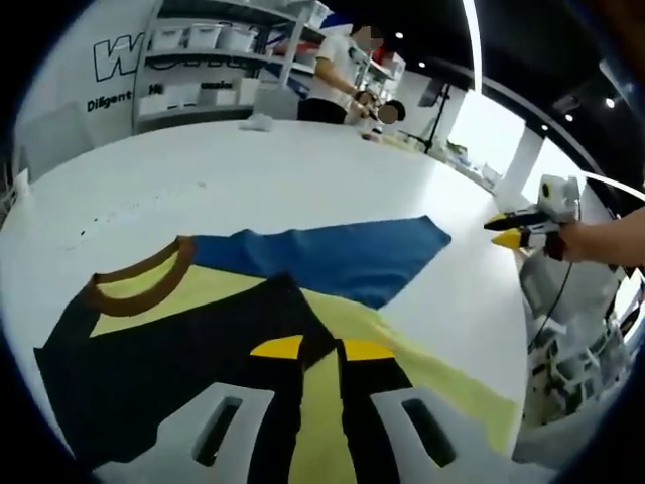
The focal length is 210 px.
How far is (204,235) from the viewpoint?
0.22 metres

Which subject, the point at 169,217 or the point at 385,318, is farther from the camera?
the point at 169,217

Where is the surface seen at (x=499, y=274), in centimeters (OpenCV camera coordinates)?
(36.7, 7.1, 34.3)

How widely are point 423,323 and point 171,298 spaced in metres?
0.26

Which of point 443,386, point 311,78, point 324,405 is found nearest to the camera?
point 324,405

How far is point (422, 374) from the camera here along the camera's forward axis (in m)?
0.16

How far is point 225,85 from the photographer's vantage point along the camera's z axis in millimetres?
1813

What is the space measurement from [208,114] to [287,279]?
2.53m

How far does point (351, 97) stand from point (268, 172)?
1.24 meters

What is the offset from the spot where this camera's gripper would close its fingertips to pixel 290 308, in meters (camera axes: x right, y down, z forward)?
(-0.030, 0.008, 0.058)

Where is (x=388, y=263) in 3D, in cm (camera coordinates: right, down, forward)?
(8.1, 2.9, 27.4)

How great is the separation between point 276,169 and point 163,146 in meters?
0.36

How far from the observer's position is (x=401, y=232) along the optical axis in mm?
350

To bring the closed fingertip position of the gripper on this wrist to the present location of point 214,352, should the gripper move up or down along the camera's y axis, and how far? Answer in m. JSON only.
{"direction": "down", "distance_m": 0.033}

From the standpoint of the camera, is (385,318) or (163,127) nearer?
(385,318)

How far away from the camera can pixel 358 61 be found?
1.07 meters

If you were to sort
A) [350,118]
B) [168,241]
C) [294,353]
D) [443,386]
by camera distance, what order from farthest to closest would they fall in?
[350,118] > [168,241] > [443,386] > [294,353]

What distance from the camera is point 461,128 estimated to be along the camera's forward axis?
3.95m

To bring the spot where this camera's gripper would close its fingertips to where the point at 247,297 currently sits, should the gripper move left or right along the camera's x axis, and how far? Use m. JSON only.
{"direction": "left", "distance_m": 0.068}

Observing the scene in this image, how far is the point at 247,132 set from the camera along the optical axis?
2.074 ft

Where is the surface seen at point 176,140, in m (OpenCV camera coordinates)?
(-0.442, -0.297, 0.465)

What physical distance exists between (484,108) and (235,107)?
17.562 feet

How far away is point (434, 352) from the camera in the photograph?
0.591 ft

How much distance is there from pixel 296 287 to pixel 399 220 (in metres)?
0.26

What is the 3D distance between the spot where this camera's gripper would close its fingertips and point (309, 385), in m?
0.06

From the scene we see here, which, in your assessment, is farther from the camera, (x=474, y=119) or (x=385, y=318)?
(x=474, y=119)

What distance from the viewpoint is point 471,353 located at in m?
0.18
